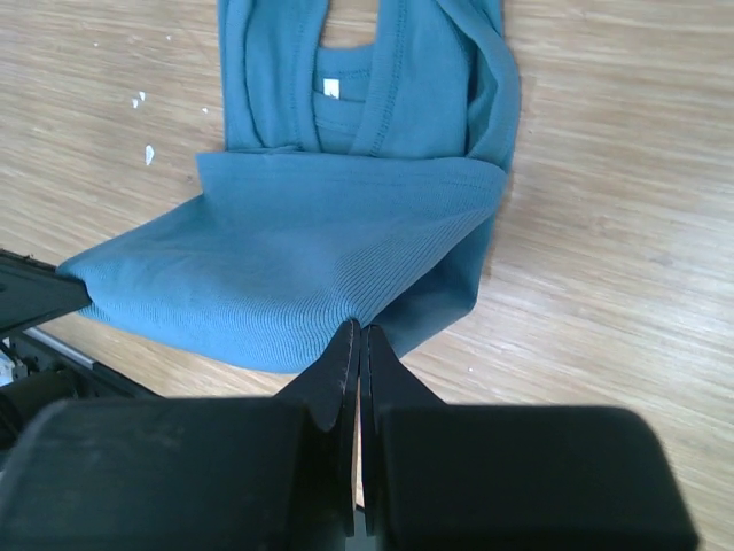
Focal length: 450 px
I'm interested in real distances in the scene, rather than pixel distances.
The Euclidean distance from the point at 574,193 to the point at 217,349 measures 8in.
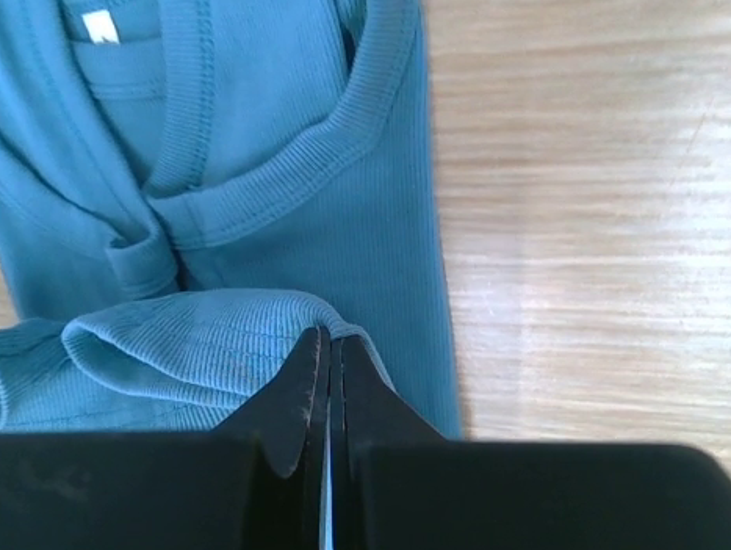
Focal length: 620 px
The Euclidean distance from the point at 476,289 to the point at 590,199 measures 2in.
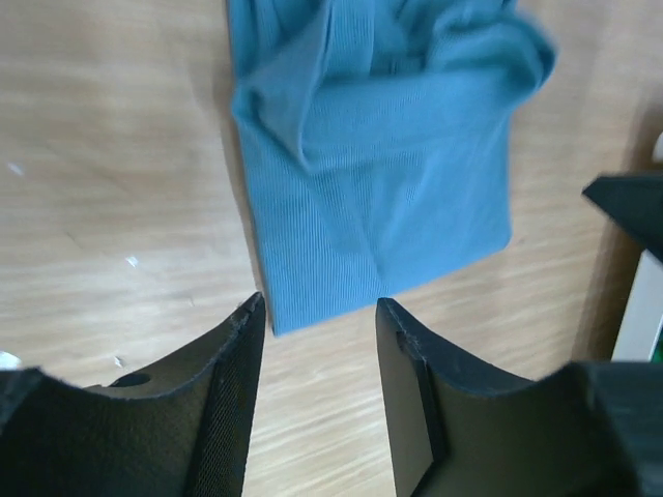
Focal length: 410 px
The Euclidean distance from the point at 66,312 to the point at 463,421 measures 8in.
